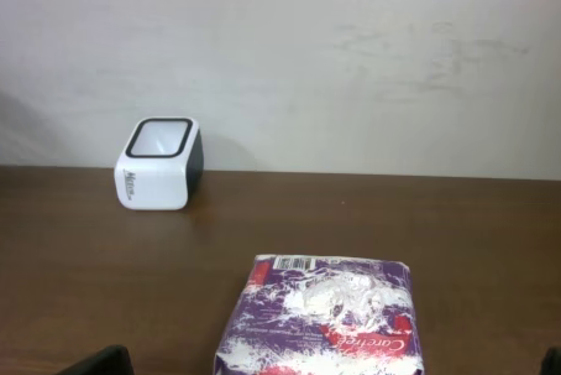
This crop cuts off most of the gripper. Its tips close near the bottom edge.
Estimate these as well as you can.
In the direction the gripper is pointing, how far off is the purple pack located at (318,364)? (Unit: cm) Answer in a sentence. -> The along-axis distance from the fingertips to the purple pack located at (318,364) works out to 11.1 centimeters.
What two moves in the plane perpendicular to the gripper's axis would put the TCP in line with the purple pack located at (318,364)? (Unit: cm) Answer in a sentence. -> In the gripper's frame, pointing the fingers straight at the purple pack located at (318,364) calls for a shift of 0.8 centimeters left and 10.6 centimeters down.
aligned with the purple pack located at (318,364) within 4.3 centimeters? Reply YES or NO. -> NO.
